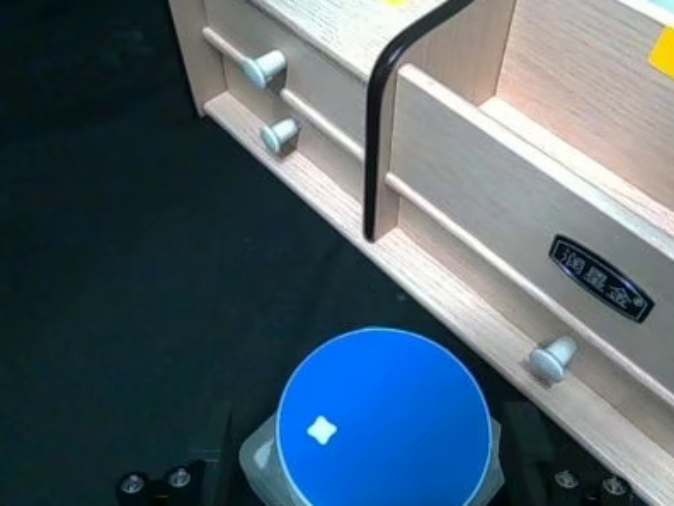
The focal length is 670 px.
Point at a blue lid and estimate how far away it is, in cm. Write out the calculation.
Location: (383, 423)
Opposite edges: (278, 433), (491, 433)
Span in pixels = 491 - 278 = 213 px
Physical span ≈ 5.2 cm
Distance = focal length · physical span / span in pixels = 670 · 5.2 / 213 = 16.4 cm
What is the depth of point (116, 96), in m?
0.322
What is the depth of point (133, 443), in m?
0.220
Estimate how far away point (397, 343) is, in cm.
18.0
